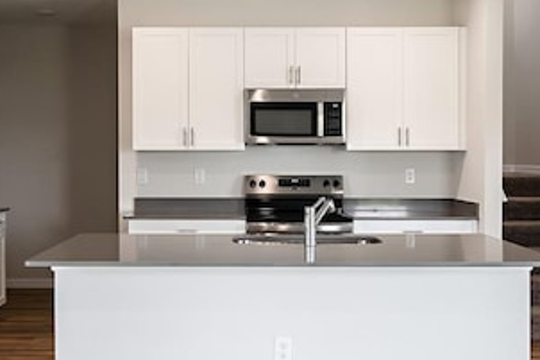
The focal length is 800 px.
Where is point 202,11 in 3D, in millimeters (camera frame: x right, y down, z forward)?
(-512, -1279, 6015)

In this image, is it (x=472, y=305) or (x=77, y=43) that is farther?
(x=77, y=43)

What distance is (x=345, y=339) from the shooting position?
3.47 metres

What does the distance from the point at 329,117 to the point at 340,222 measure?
77 centimetres

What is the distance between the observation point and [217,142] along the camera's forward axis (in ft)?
19.1

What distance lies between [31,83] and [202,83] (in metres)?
2.63

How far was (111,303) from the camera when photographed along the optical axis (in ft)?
11.1

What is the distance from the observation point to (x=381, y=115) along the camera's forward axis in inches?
234

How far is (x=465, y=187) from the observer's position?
19.8 feet

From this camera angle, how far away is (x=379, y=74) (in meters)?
5.93

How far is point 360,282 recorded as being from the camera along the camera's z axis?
11.4ft

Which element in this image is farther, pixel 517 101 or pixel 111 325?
pixel 517 101

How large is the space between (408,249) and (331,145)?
262cm

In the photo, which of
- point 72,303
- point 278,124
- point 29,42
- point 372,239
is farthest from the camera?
point 29,42

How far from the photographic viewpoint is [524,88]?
309 inches

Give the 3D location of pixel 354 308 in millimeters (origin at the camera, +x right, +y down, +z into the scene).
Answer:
(359, 550, 3476)

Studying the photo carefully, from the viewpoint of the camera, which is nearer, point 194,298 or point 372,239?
point 194,298

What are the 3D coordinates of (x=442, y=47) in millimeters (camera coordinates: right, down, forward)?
(1252, -969, 5932)

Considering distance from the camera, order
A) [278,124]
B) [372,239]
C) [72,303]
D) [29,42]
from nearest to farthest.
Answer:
[72,303]
[372,239]
[278,124]
[29,42]

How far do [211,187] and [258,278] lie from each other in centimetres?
284

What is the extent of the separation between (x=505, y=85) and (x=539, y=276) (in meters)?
2.56

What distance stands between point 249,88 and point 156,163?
98 centimetres

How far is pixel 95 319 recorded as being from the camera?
3.38 m
